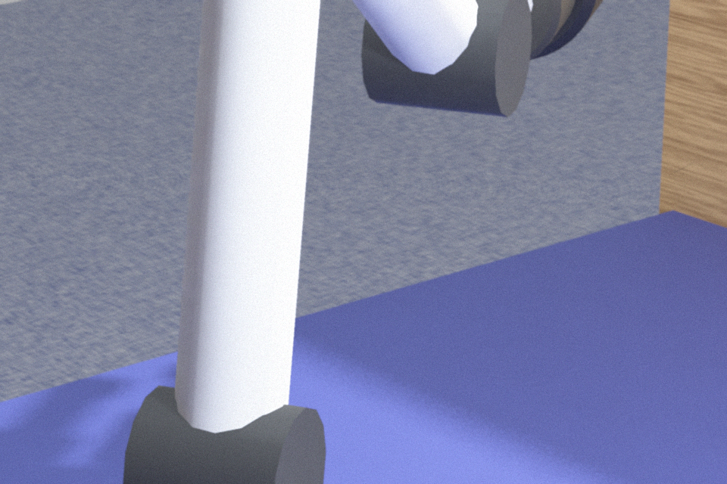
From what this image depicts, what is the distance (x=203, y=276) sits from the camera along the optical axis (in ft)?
3.025

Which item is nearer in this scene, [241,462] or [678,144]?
[241,462]

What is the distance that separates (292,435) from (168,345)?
3.025 m

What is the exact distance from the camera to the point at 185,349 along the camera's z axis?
93.1cm

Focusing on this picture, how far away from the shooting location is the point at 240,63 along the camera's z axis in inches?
35.75

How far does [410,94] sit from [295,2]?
0.181m

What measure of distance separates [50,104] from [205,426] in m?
4.318

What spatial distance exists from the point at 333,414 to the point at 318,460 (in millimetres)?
366

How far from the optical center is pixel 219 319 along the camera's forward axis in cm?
92.1

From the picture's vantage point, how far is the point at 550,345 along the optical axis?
142.0 centimetres

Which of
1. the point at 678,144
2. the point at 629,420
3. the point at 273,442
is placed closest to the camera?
the point at 273,442

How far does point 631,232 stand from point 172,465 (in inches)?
28.50

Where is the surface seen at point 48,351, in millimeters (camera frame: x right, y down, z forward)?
(-480, 167, 3908)

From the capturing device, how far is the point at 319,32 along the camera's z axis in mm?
5777

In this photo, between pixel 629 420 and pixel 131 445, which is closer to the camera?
pixel 131 445

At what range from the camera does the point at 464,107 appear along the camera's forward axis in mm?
1079

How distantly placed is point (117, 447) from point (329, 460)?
107 millimetres

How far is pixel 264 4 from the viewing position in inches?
35.63

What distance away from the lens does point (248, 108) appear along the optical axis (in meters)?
0.910

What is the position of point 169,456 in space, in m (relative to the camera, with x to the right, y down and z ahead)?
(-0.070, 0.078, 0.927)

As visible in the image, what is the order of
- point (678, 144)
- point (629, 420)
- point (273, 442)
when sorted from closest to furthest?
point (273, 442)
point (629, 420)
point (678, 144)

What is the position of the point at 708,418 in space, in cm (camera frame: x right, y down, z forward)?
(17.8, 9.1, 132.4)

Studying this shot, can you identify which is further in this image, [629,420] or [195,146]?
[629,420]
